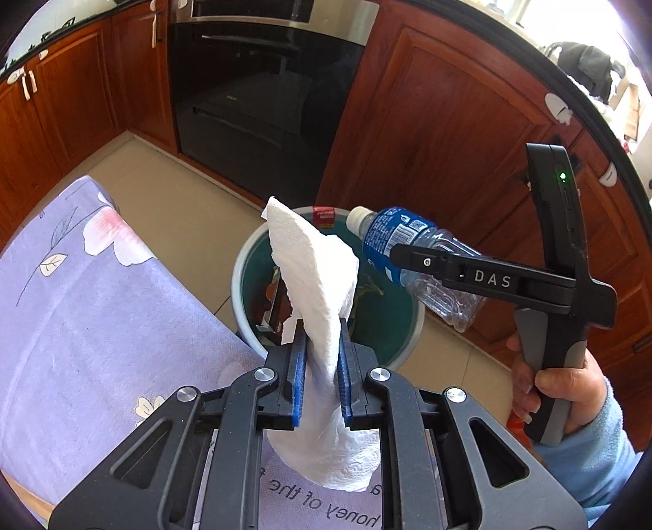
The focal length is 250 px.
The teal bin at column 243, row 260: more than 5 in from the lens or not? Yes
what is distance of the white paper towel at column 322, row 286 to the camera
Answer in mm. Estimated at 102 mm.
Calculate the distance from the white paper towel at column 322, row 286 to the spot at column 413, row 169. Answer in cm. Around 41.1 cm.
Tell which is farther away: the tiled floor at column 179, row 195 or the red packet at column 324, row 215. I think the tiled floor.
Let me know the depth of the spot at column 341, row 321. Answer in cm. About 11.2 cm from the camera.
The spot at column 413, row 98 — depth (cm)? Approximately 32.1 cm.
